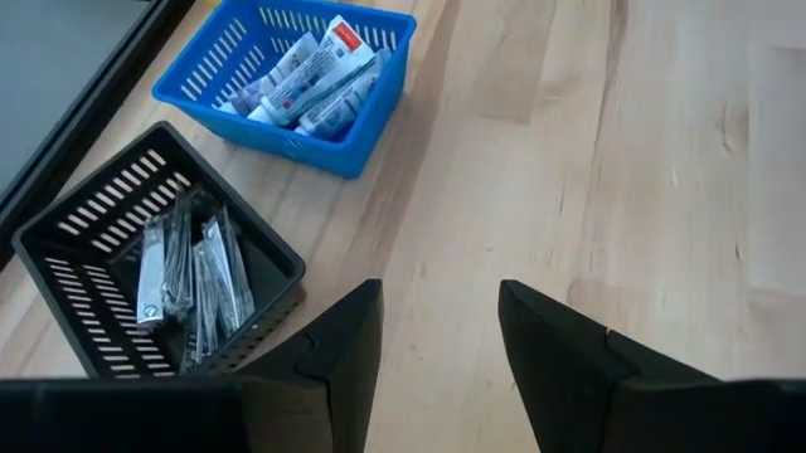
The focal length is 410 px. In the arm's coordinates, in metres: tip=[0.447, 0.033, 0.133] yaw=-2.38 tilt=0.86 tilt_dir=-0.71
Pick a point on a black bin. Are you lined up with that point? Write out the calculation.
Black bin: pixel (77, 244)
Spot straight below the gripper: (454, 382)
Offset right in the image ~ -0.240 m
Offset up in the image ~ 0.084 m
Image right, in the arm's axes = (cos(yaw), sin(yaw)) = (cos(-2.38), sin(-2.38)) = (-0.724, -0.690)
Image up, in the arm's axes = (-sin(yaw), cos(yaw)) = (0.690, -0.724)
Move = offset right * image right + offset up * image up = -0.240 * (-0.724, -0.690) + 0.084 * (0.690, -0.724) = (0.232, 0.105) m
Goal = tip + move = (0.447, 0.033) + (0.232, 0.105) = (0.679, 0.138) m
Distance to move = sqrt(0.232**2 + 0.105**2) = 0.255 m
Lined up (within 0.02 m)? 0.255 >= 0.02, so no
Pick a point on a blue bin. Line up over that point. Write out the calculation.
Blue bin: pixel (253, 29)
Spot straight below the gripper: (454, 382)
Offset right in the image ~ -0.142 m
Offset up in the image ~ 0.260 m
Image right, in the arm's axes = (cos(yaw), sin(yaw)) = (cos(-2.38), sin(-2.38)) = (-0.724, -0.690)
Image up, in the arm's axes = (-sin(yaw), cos(yaw)) = (0.690, -0.724)
Move = offset right * image right + offset up * image up = -0.142 * (-0.724, -0.690) + 0.260 * (0.690, -0.724) = (0.282, -0.090) m
Goal = tip + move = (0.447, 0.033) + (0.282, -0.090) = (0.729, -0.057) m
Distance to move = sqrt(0.282**2 + (-0.090)**2) = 0.296 m
Lined up already (within 0.02 m)? 0.296 >= 0.02, so no
